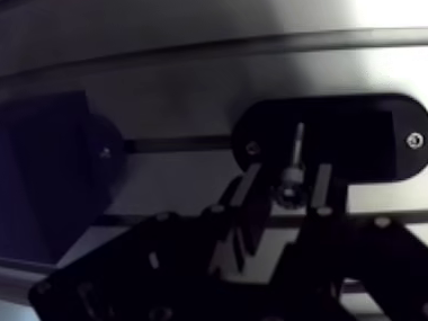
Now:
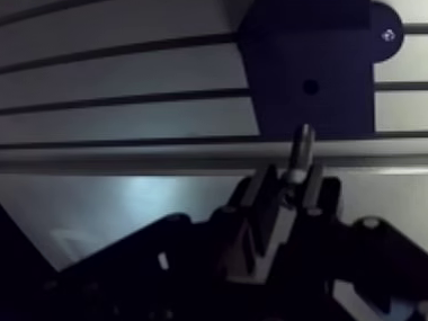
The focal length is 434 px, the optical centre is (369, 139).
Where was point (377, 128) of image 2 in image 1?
hidden
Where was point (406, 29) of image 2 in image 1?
[134, 148]
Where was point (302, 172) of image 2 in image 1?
moved
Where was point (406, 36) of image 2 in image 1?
[131, 156]
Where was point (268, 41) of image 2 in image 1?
out of view
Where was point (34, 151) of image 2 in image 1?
out of view
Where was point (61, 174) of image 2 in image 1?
out of view
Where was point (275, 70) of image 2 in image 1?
out of view
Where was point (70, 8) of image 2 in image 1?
out of view
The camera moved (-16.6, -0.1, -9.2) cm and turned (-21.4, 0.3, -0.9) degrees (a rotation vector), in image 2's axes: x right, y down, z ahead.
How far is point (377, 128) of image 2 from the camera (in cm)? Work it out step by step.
Same point in image 1: hidden, so can't triangulate
Depth by eye ≈ 36.1 cm
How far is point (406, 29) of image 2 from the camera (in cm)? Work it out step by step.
Same point in image 1: (134, 148)
Lens distortion: too large to triangulate
Depth by eye ≈ 30.6 cm
